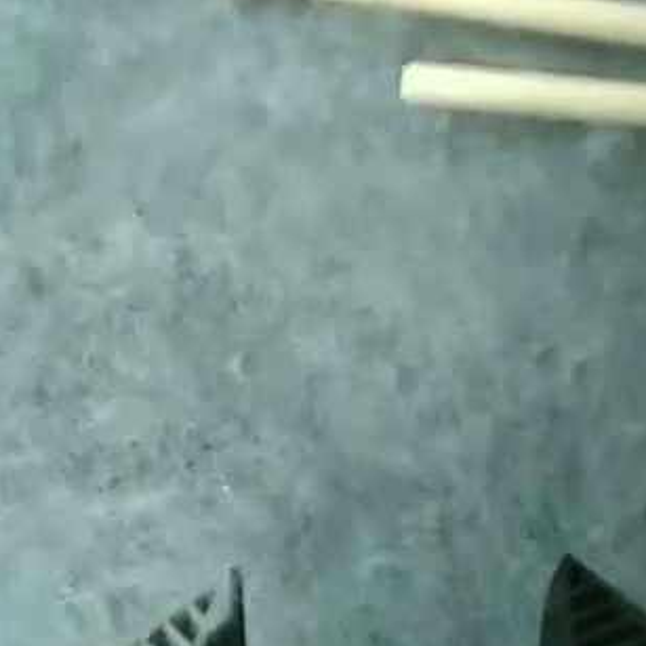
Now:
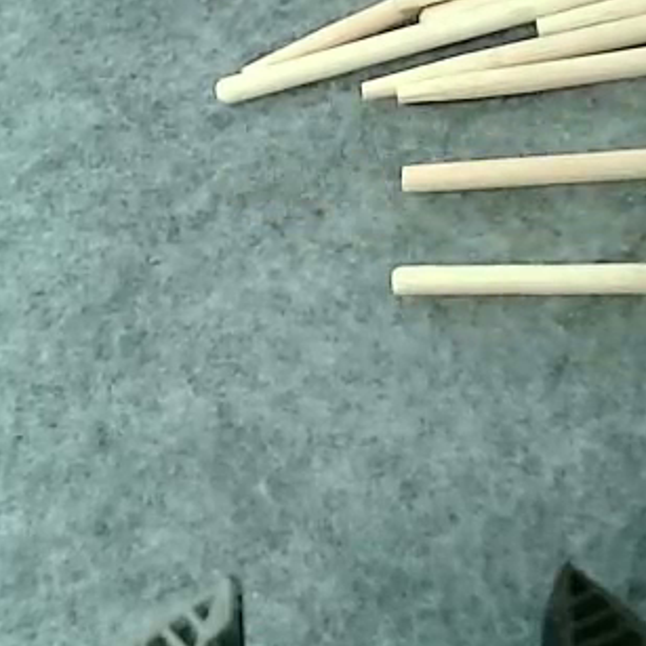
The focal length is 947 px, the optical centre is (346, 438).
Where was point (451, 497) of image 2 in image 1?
[454, 392]
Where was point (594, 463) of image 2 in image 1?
[618, 363]
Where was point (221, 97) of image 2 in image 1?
out of view
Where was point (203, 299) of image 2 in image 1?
[154, 106]
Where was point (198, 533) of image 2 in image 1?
[154, 411]
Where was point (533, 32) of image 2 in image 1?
out of view
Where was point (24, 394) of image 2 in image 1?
out of view
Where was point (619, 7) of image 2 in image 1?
out of view
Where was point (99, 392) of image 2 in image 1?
[24, 220]
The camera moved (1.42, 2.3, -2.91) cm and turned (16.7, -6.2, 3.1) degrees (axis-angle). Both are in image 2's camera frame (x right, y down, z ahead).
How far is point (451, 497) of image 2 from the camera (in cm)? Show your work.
Match in image 1: (454, 392)
Lens distortion: small
With the camera's turn undone = (454, 392) rotated by (-16.7, 6.2, -3.1) degrees = (570, 666)
Parallax in y = 666 - 497 = 169 px
Pixels from centre = 666 - 438 = 228 px
Depth = (focal length * move down - pixels from centre * move ahead) / parallax = (947 * 2.3 - 228 * (-2.91)) / 169 = (2178.1 - (-663.48)) / 169 = 2841.58 / 169 = 16.8 cm
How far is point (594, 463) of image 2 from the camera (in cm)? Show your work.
Match in image 1: (618, 363)
Lens distortion: small
With the camera's turn undone = (618, 363) rotated by (-16.7, 6.2, -3.1) degrees = (743, 626)
Parallax in y = 626 - 463 = 163 px
Pixels from centre = 626 - 438 = 188 px
Depth = (focal length * move down - pixels from centre * move ahead) / parallax = (947 * 2.3 - 188 * (-2.91)) / 163 = (2178.1 - (-547.08)) / 163 = 2725.18 / 163 = 16.7 cm
